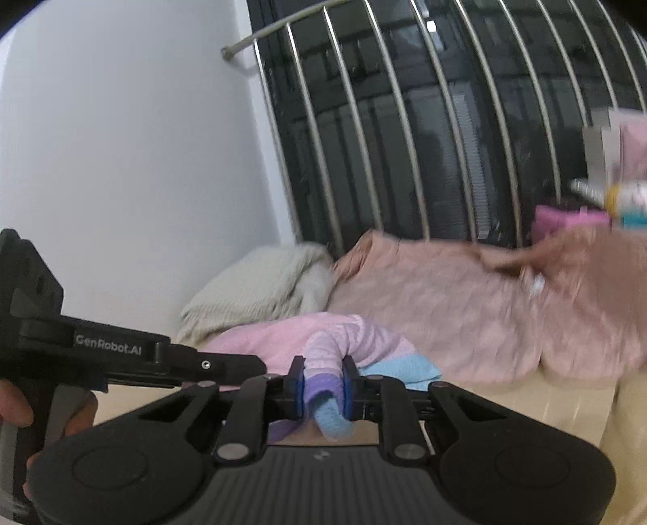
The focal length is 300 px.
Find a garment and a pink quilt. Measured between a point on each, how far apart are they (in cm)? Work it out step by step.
Garment: at (277, 281), depth ≈ 56.8 cm
Pink quilt: at (488, 314), depth ≈ 42.3 cm
Offset across the image ≈ 35.2 cm
Depth offset = 56.8 - 42.3 = 14.5 cm
Distance = sqrt(offset across the image^2 + depth offset^2) = sqrt(35.2^2 + 14.5^2) = 38.1 cm
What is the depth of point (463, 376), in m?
0.308
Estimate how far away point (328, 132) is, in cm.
84.5
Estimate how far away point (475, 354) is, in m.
0.339
